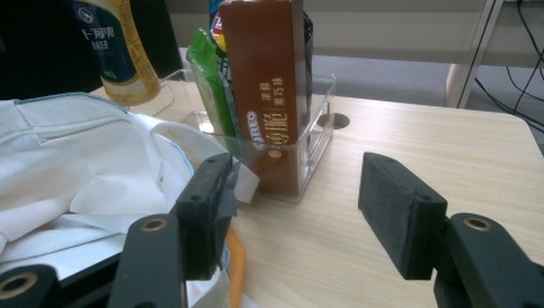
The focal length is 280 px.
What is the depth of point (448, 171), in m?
0.318
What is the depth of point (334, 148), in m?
0.373
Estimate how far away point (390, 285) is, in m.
0.222
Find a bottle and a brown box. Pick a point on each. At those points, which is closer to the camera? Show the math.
Bottle: pixel (131, 82), depth ≈ 29.4 cm
Brown box: pixel (263, 23), depth ≈ 19.8 cm
Depths: 19.8 < 29.4
Answer: brown box
